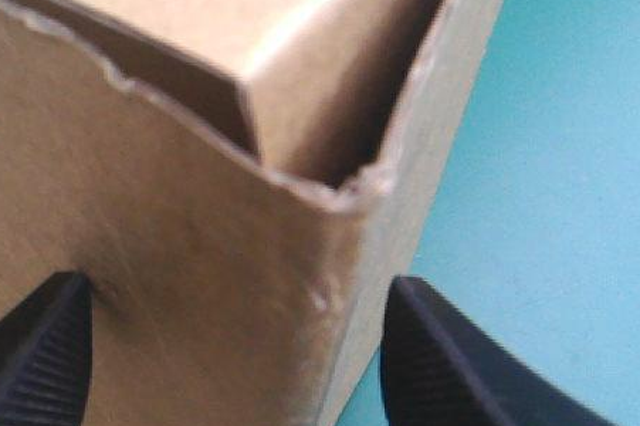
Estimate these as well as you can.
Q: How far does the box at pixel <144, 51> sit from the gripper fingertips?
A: 6.1 centimetres
